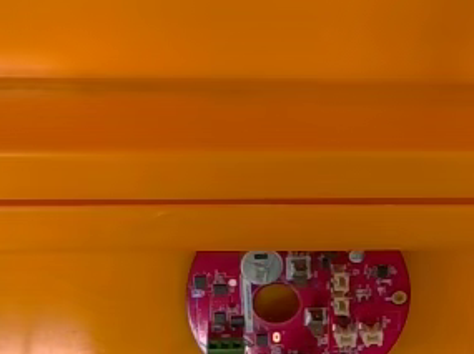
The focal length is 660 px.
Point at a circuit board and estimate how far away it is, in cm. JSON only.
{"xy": [243, 316], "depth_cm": 27.6}
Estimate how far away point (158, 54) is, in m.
0.240
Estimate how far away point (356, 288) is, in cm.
26.5
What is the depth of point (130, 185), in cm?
18.7
